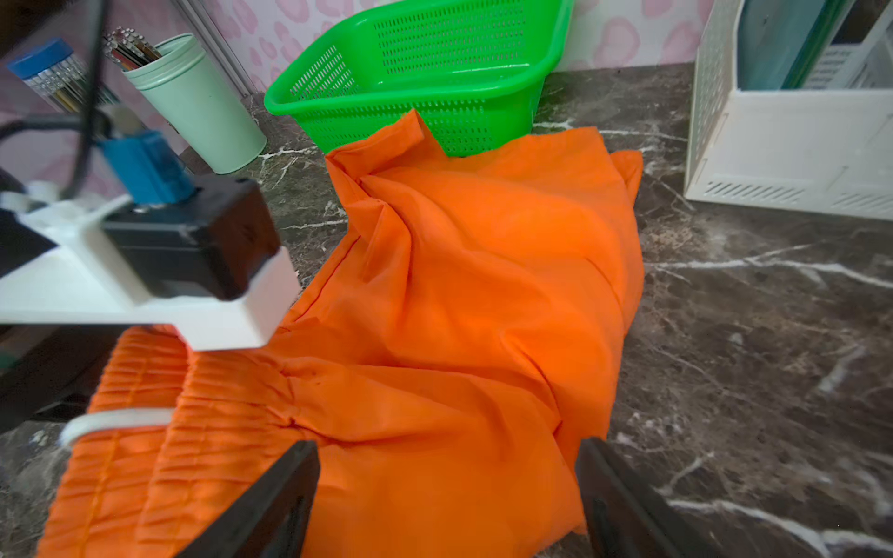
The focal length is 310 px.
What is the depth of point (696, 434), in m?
0.195
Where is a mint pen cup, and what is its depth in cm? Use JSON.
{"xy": [181, 82], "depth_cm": 43.9}
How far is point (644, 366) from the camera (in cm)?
22.2
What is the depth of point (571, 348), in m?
0.194
